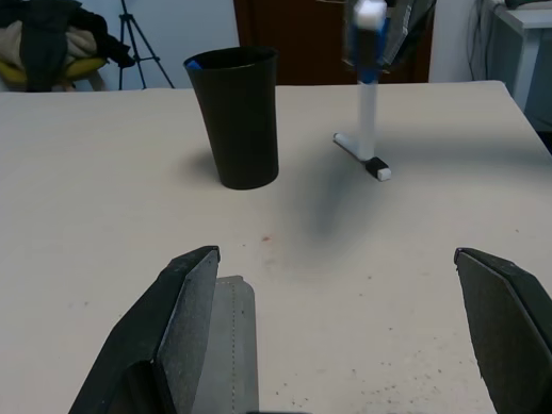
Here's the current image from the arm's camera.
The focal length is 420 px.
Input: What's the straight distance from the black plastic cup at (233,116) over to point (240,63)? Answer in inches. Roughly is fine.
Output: Roughly 3 inches.
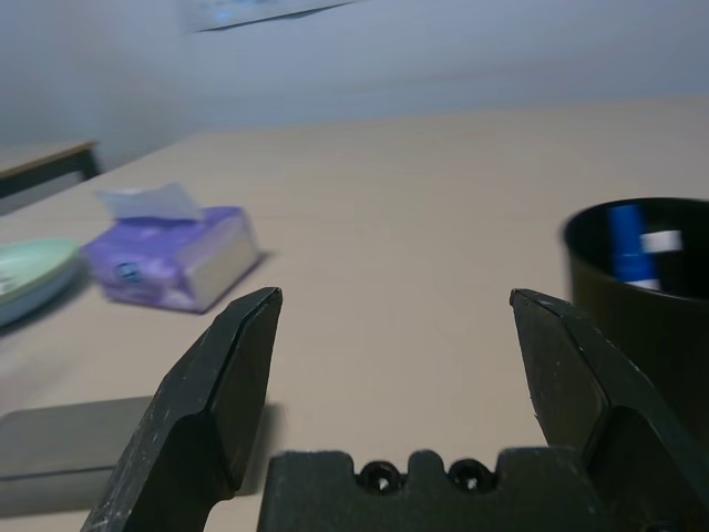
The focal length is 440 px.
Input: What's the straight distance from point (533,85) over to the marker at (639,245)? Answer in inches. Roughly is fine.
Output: Roughly 51 inches.
